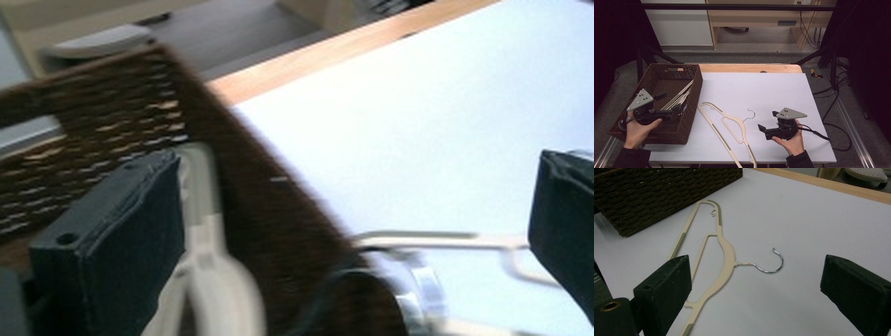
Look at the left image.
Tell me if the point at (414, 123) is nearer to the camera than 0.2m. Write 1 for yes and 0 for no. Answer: 0
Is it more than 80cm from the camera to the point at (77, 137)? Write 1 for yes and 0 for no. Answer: 0
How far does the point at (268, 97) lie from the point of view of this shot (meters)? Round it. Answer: about 0.48m
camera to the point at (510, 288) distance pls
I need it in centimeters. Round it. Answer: about 29cm
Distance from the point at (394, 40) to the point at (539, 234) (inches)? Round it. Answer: about 22in
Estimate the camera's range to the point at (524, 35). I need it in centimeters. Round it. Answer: about 55cm
